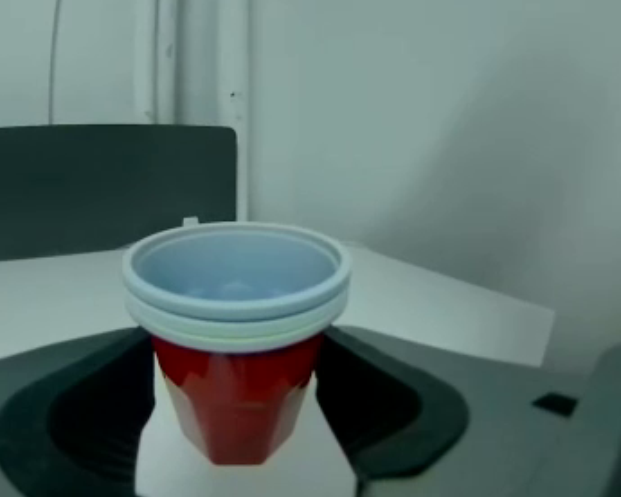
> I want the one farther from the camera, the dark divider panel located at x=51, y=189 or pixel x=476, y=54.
The farther one is pixel x=476, y=54.
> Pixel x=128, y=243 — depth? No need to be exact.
The depth is 46 cm.
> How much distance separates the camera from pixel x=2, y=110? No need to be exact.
Looks like 29 cm.
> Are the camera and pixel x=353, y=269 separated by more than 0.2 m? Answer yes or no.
yes
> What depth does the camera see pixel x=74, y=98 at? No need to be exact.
It's about 38 cm away.
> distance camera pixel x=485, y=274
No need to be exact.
I'd say 51 cm.
